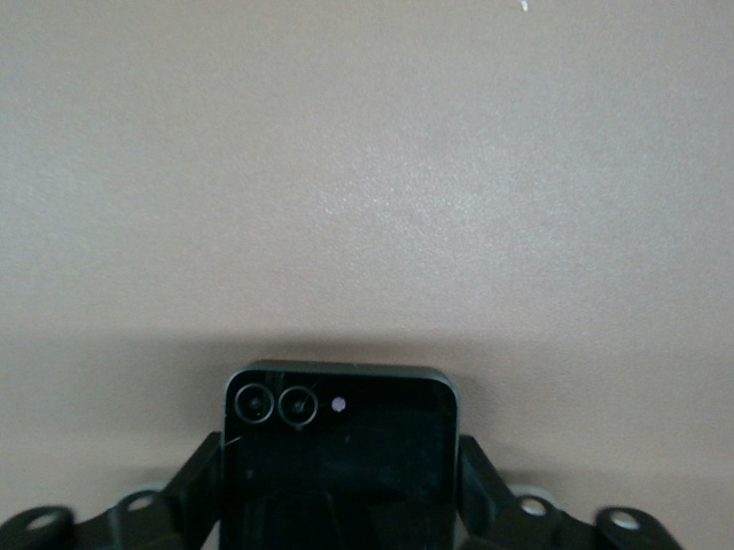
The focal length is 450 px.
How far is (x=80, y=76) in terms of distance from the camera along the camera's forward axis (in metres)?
0.149

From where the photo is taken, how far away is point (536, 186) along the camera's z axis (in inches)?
5.70

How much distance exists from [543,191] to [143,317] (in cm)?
13.8

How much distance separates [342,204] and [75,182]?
3.56 inches

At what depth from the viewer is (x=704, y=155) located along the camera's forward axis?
0.470 feet

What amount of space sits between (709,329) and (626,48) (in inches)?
3.75

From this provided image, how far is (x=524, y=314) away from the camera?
0.473 ft

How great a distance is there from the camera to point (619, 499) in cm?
14.2

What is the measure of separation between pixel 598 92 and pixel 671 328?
8.1 centimetres

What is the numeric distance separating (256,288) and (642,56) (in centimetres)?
14.8

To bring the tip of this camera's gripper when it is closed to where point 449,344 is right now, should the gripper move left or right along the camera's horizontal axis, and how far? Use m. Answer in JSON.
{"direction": "right", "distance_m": 0.036}

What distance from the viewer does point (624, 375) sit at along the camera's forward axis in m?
0.143

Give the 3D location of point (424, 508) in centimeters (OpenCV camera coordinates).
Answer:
(1.6, 6.6, 12.7)

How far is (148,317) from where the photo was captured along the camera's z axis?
0.482 ft

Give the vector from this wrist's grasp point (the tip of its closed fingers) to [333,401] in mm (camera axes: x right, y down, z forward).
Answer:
(0, -27, -36)

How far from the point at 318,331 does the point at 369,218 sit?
0.134 ft

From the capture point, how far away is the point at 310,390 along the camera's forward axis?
12.8 centimetres

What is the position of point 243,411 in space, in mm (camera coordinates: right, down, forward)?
(-37, 38, 128)

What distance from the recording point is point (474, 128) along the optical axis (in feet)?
0.477

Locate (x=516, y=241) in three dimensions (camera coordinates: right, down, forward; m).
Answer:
(0.048, -0.013, 0.145)

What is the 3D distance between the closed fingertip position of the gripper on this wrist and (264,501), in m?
0.042
